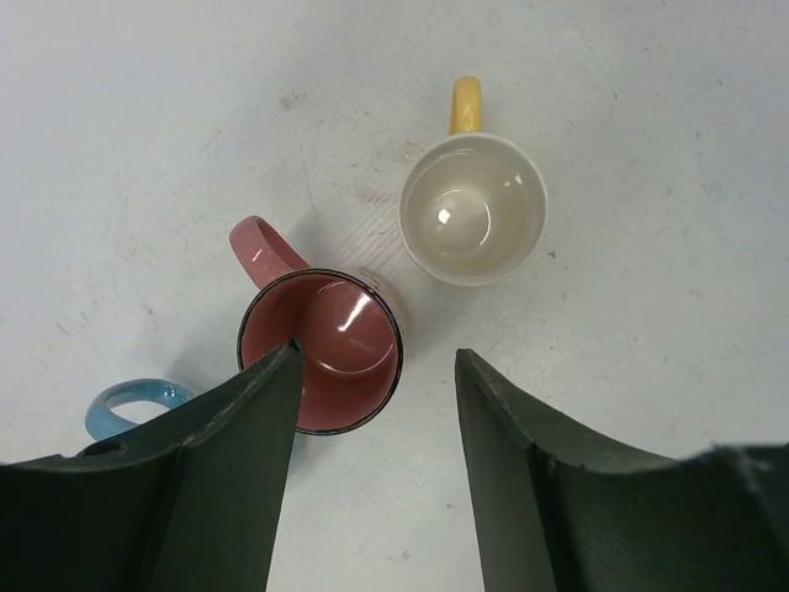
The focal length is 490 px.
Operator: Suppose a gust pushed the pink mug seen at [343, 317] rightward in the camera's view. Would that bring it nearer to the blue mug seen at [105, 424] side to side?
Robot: no
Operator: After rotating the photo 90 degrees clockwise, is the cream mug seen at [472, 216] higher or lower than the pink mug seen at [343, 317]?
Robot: lower
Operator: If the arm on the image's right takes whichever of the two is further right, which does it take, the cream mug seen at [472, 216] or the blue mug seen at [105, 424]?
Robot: the cream mug
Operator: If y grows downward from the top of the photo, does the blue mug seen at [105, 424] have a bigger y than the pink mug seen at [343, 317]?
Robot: yes
